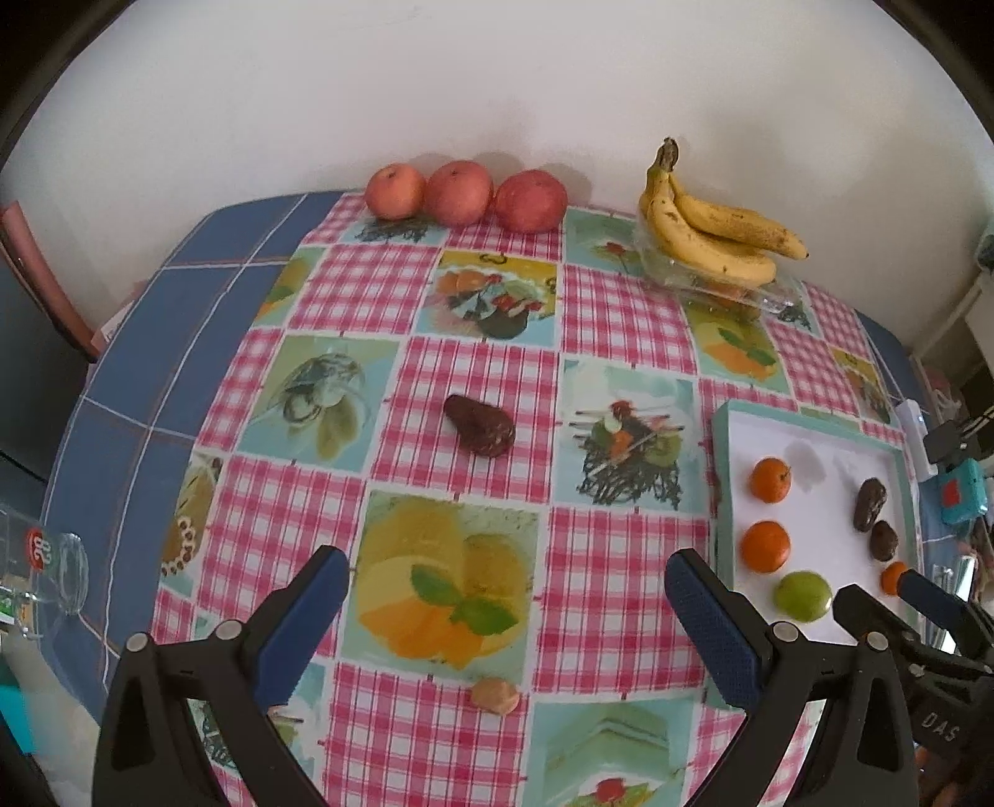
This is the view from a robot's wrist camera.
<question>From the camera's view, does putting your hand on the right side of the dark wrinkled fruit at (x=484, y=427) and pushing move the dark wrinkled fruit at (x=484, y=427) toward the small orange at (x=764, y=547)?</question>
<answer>No</answer>
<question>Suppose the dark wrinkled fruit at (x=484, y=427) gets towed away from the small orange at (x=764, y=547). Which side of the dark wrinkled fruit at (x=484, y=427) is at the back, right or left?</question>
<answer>Right</answer>
